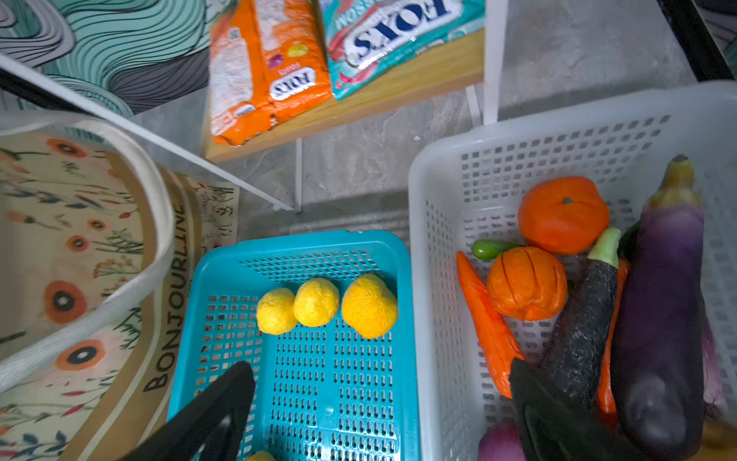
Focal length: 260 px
> Which of the purple eggplant near (658, 319) and point (148, 324) is at the front, depth-wise?
The purple eggplant near (658, 319), it seems.
> Tell me the distance from the viewpoint to the carrot near (487, 327). Round it.
It's about 0.25 meters away.
> how far away is point (308, 78) from the camera in this shot
Round it.
Point (308, 78) sits about 0.22 meters away.
> I want the one farther from the camera, point (515, 171) or point (289, 446).
The farther one is point (289, 446).
> how far apart the white basket near (439, 167) and the carrot near (487, 327)
Round it.
Close to 0.16 meters.
> Estimate how far from the lens the white basket near (439, 167) is. Round it.
Estimated at 0.25 meters.
> Which is the far one, point (180, 270) or point (668, 169)?
Point (180, 270), it's more distant.
